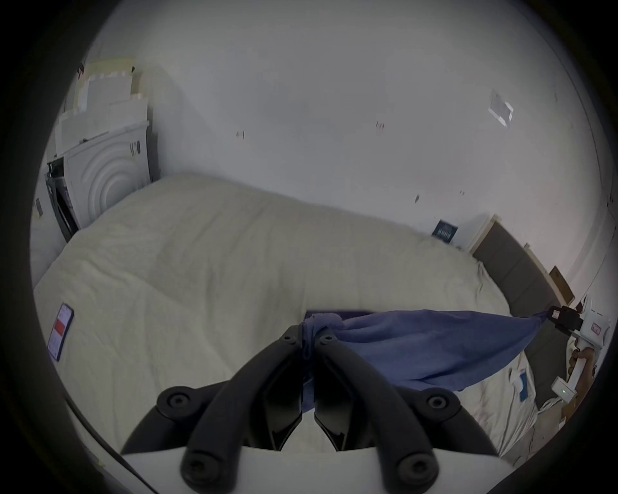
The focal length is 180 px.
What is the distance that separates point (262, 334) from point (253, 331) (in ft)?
0.064

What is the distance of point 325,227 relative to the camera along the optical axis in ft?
2.345

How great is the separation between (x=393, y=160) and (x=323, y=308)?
0.770 m

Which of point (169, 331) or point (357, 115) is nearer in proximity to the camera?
point (169, 331)

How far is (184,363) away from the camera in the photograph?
24.2 cm

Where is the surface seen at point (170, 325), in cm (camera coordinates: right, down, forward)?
(-28.7, 16.2, 28.3)

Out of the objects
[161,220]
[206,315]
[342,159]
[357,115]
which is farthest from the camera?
[342,159]

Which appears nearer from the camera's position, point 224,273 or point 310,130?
point 224,273

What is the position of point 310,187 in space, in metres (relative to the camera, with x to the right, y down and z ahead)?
(0.004, -0.307, 0.909)

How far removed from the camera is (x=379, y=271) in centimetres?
57.6

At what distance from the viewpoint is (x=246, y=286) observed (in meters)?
0.417

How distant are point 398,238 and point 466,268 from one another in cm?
45.0

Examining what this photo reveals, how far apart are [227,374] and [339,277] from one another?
37.8cm

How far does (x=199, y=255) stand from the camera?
44.3cm

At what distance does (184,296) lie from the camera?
1.129 feet

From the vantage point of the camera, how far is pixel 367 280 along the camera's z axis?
20.93 inches

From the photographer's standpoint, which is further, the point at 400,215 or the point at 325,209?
the point at 400,215

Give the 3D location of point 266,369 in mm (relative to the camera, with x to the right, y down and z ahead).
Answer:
(-18, 50, 63)

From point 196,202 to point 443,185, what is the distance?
1219 mm

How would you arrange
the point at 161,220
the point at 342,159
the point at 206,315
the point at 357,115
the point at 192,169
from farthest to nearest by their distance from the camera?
1. the point at 192,169
2. the point at 342,159
3. the point at 357,115
4. the point at 161,220
5. the point at 206,315

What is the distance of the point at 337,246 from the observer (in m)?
0.636

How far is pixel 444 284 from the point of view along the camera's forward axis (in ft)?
1.957

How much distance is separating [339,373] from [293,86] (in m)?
0.951
